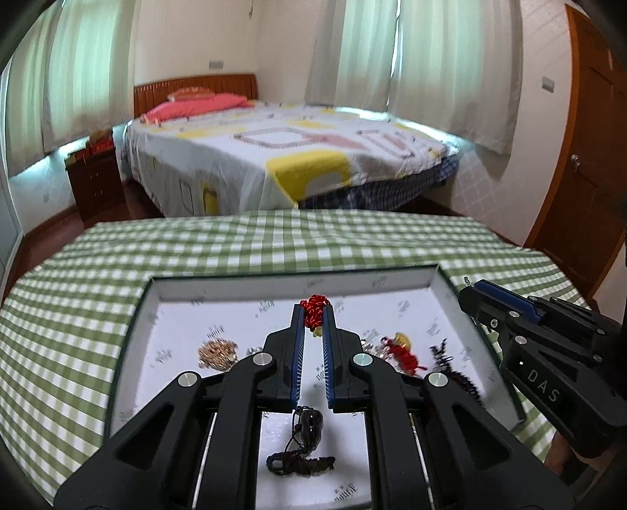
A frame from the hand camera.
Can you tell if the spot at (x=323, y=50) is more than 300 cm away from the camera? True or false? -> false
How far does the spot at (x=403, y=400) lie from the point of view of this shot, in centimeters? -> It's roughly 5.6 cm from the lens.
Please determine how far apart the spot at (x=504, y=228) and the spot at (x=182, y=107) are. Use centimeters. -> Estimated: 251.2 cm.
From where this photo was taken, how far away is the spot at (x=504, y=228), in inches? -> It's roughly 50.0 in from the lens.
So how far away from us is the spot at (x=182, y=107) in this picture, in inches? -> 55.7 in from the camera.
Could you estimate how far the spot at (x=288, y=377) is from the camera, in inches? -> Maybe 2.8 in.
